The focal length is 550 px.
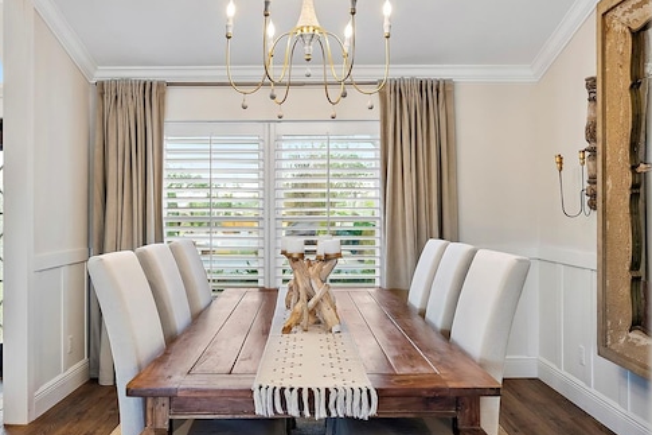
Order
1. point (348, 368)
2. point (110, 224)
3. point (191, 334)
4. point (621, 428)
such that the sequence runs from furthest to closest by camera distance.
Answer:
point (110, 224), point (621, 428), point (191, 334), point (348, 368)

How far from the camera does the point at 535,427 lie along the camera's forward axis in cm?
331

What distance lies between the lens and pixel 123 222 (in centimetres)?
411

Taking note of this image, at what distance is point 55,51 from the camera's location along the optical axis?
3.61 metres

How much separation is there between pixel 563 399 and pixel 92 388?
331 cm

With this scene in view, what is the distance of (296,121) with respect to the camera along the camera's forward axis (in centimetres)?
437

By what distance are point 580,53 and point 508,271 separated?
7.81 feet

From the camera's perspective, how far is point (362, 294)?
10.9 ft

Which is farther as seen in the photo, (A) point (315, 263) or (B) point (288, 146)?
(B) point (288, 146)

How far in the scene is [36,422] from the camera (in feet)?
10.6

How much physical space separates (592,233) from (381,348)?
213 cm

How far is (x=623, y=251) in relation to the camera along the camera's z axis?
9.60 ft

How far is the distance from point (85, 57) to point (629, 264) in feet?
12.3

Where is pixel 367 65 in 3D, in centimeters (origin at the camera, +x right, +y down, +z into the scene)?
(32, -117, 429)

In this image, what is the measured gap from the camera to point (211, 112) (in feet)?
14.2

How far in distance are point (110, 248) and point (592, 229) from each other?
332cm

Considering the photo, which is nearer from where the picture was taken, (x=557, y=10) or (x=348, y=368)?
(x=348, y=368)

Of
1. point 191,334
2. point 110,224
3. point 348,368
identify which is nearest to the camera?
point 348,368

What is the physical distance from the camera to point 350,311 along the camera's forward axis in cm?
274

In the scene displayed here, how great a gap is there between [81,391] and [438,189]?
3.02 metres

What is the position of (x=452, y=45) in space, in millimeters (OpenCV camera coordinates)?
(907, -1241, 4050)

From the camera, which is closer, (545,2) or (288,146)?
(545,2)

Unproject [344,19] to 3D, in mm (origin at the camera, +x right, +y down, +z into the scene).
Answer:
(123, -1321, 3710)
